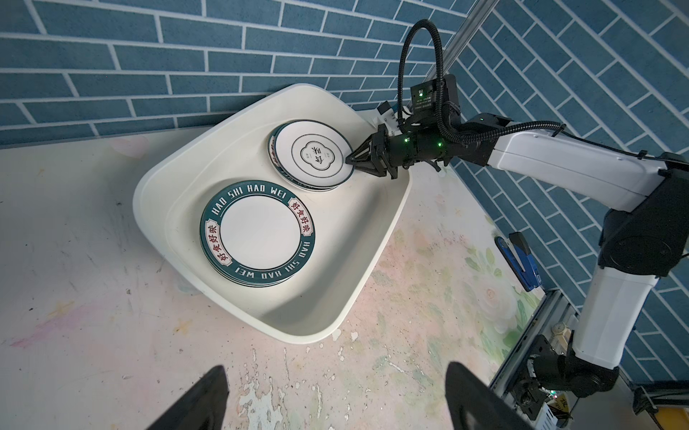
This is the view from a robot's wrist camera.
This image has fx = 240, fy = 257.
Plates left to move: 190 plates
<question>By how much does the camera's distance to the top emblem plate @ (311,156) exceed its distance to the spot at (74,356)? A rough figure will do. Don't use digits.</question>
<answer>two hundred sixty-six millimetres</answer>
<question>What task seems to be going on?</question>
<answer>Handling plates in a bin.</answer>
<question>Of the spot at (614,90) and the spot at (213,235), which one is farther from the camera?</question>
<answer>the spot at (614,90)</answer>
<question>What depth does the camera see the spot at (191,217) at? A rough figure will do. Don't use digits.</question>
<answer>three hundred ninety-two millimetres</answer>
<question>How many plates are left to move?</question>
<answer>There are 190 plates left to move.</answer>
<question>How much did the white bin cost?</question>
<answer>I can't tell the bin's price from the photo.</answer>
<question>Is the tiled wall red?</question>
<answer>No, the tiled wall is blue.</answer>
